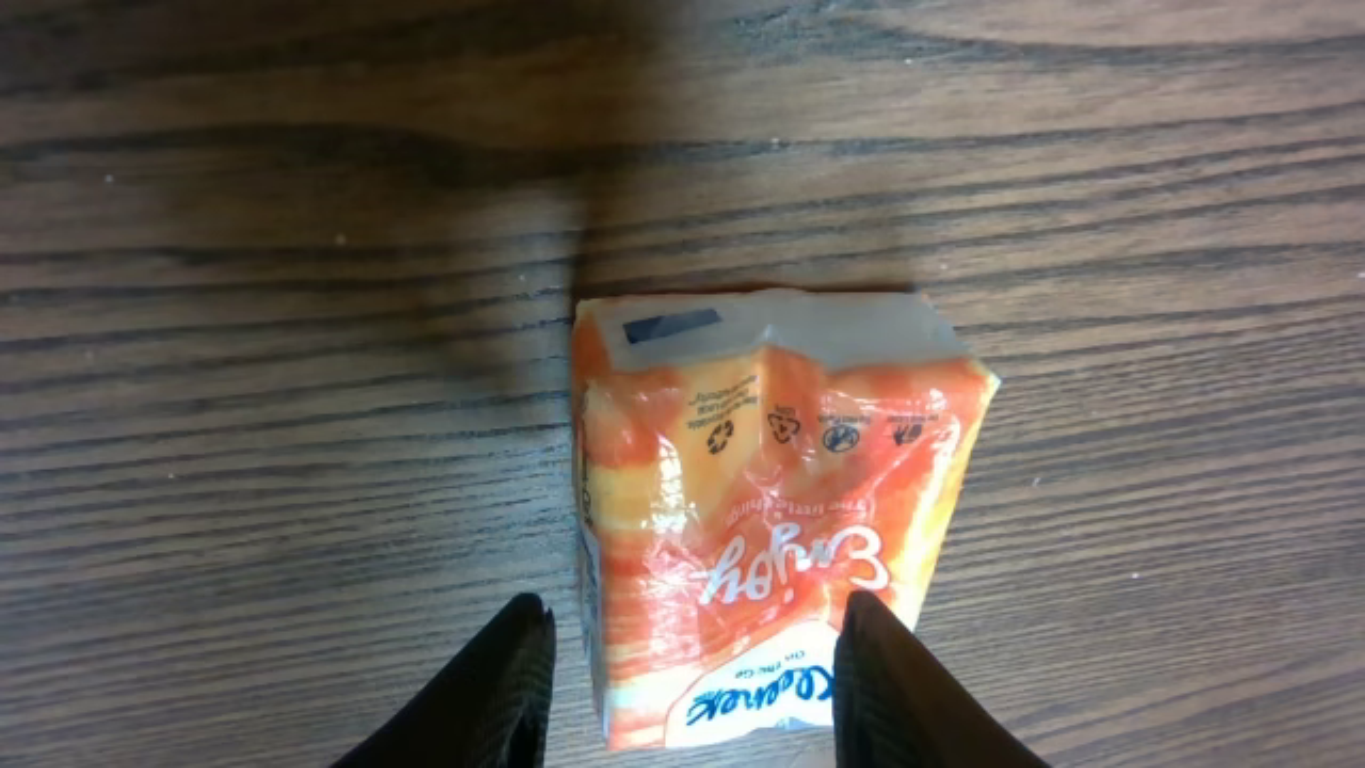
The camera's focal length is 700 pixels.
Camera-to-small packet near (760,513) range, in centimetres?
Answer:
9.3 centimeters.
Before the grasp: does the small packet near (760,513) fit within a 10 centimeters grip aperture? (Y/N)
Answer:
Y.
